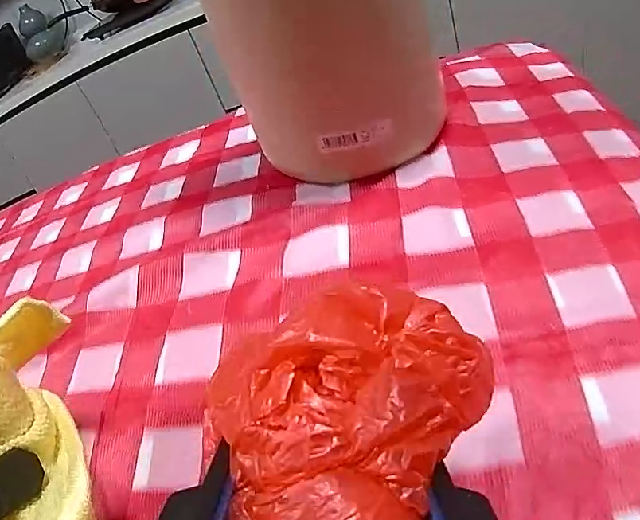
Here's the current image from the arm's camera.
[request] How far apart are the surface at 443,13 and the surface at 427,377 in real space, point to point? Roughly is fine. Write numbers in words.
[reply] One hundred fifty centimetres
[request] How far into the scene is the crumpled bag located at 341,451, counting from the camera? Roughly is fine. Write numbers in words. Write 'N/A' for anything that's not in the picture.
[reply] Nine centimetres
